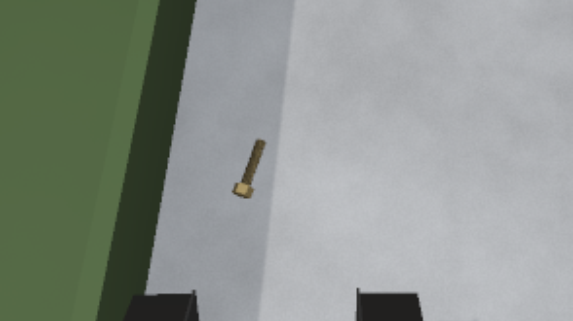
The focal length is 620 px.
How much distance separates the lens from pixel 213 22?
24.8 cm

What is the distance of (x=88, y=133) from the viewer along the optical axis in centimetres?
23.3

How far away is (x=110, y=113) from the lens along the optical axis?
0.772 ft

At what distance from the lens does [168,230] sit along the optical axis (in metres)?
0.23

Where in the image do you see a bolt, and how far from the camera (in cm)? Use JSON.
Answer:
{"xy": [250, 172], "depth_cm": 22.5}

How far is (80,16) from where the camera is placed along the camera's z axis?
248 mm

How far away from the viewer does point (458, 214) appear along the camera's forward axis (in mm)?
222
